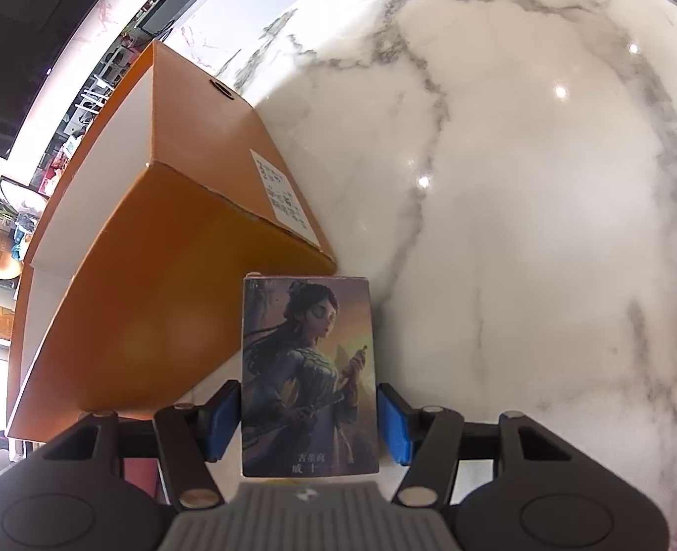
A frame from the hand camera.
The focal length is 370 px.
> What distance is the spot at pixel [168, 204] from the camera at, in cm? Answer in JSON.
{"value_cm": 12.3}
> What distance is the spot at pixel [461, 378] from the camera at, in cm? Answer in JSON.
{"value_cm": 14.8}
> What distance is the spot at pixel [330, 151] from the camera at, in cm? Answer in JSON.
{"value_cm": 24.0}
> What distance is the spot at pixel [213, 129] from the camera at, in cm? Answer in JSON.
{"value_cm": 18.5}
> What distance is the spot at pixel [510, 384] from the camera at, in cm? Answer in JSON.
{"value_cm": 13.5}
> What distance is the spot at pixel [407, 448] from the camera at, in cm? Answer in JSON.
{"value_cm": 9.1}
